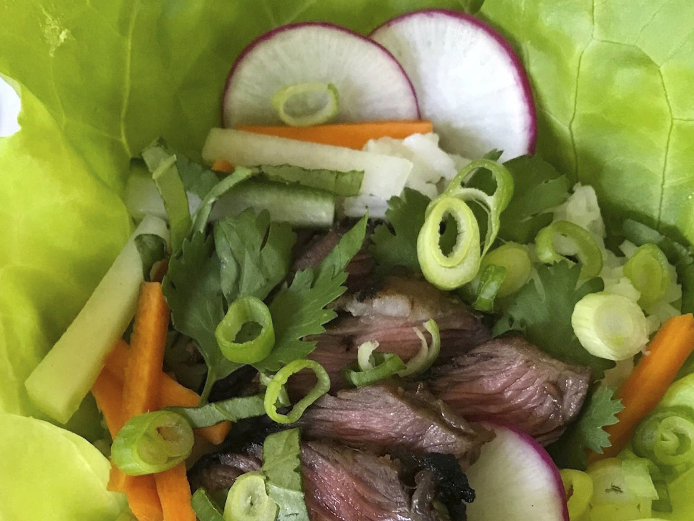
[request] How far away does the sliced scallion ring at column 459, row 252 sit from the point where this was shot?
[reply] The camera is 23.1 cm from the sliced scallion ring at column 459, row 252.
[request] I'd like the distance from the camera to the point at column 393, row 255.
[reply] The camera is 24.1 cm from the point at column 393, row 255.
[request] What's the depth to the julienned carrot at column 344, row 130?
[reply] Roughly 24.6 cm from the viewpoint.
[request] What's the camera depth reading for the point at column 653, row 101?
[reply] It's 24.0 cm away.
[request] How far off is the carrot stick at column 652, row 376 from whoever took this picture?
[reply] About 23.8 cm from the camera.
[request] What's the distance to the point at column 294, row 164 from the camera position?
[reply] Around 24.5 cm.
